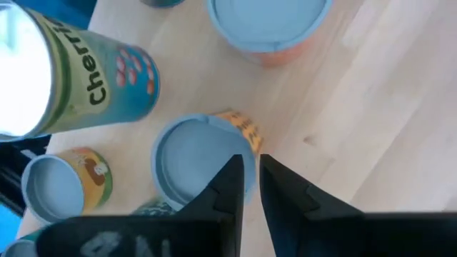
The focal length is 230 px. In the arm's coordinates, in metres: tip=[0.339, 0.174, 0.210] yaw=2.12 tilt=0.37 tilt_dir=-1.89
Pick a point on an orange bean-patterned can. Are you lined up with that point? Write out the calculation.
Orange bean-patterned can: at (267, 27)
Where the gripper would land: (264, 143)
Offset right in the image ≈ 0.005 m
Offset up in the image ≈ 0.070 m
Image right, in the arm's axes = (cos(yaw), sin(yaw)) = (cos(2.12), sin(2.12)) = (-0.522, 0.853)
Image up, in the arm's axes = (-sin(yaw), cos(yaw)) = (-0.853, -0.522)
Move = offset right * image right + offset up * image up = 0.005 * (-0.522, 0.853) + 0.070 * (-0.853, -0.522) = (-0.062, -0.032) m
Target = tip + move = (0.339, 0.174) + (-0.062, -0.032) = (0.277, 0.142) m
Distance to move = sqrt((-0.062)^2 + (-0.032)^2) = 0.070 m
Lined up (within 0.02 m)? 0.070 >= 0.02, so no
